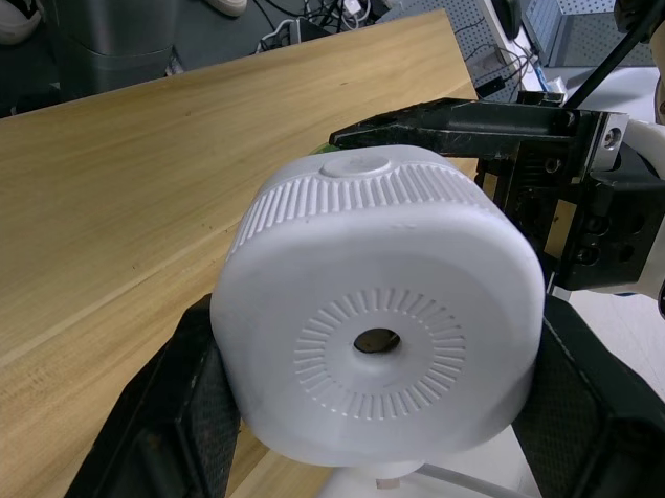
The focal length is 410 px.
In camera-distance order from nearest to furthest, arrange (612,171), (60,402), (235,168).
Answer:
(612,171) < (60,402) < (235,168)

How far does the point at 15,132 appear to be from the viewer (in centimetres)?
19.2

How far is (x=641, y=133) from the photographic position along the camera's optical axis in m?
0.126

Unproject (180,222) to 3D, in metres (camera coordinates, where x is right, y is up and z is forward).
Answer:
(-0.088, 0.016, 0.237)

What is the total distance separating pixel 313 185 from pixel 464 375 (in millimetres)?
44

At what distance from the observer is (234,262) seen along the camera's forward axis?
0.065 meters

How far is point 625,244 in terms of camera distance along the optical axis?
4.80 inches

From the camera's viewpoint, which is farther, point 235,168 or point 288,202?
point 235,168

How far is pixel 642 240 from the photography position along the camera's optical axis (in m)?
0.122

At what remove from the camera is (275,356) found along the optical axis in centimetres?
7.2

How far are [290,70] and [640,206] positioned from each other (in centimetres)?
26.6

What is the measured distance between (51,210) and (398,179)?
0.635ft

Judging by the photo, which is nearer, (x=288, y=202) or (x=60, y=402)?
(x=288, y=202)

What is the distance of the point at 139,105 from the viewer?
0.233m

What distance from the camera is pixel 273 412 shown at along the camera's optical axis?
7.7cm

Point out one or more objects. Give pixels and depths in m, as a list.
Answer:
- white mosquito repellent heater (380, 312): 0.070 m

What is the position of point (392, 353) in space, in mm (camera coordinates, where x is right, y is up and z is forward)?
(11, -20, 78)
